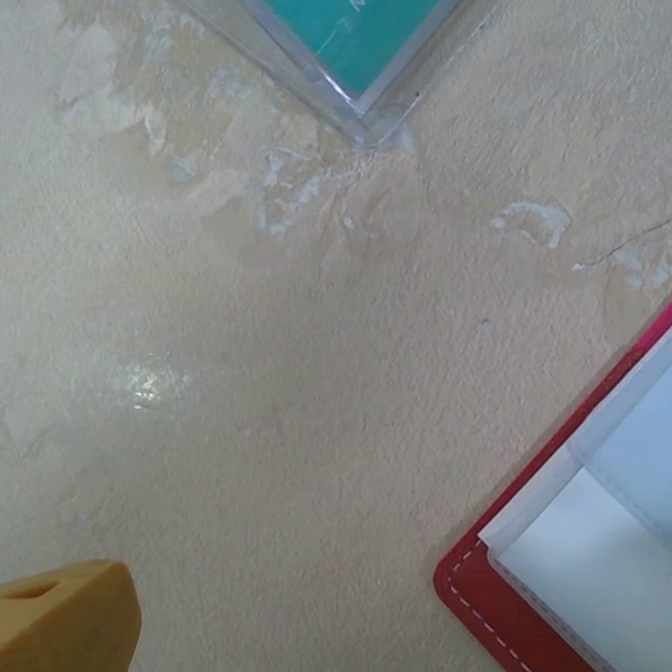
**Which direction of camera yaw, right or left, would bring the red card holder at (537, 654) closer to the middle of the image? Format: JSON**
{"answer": "right"}

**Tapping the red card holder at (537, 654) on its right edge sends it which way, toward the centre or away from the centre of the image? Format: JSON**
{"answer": "toward the centre"}

